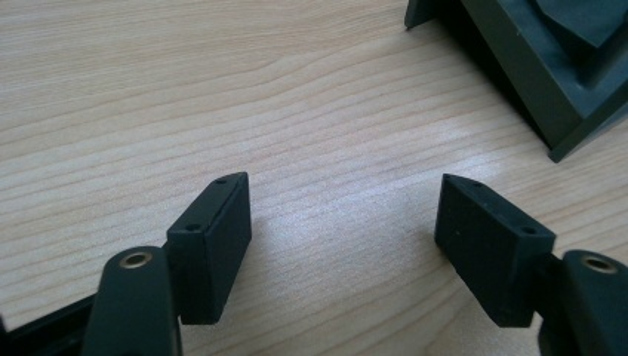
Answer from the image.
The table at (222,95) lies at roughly 138 millimeters from the camera.
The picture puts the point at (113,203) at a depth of 113 millimeters.
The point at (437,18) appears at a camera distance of 164 millimeters.
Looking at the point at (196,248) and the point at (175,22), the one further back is the point at (175,22).
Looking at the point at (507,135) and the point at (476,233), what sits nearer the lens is the point at (476,233).
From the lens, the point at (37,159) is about 121 millimeters away.
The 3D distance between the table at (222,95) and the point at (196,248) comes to 91 millimeters.
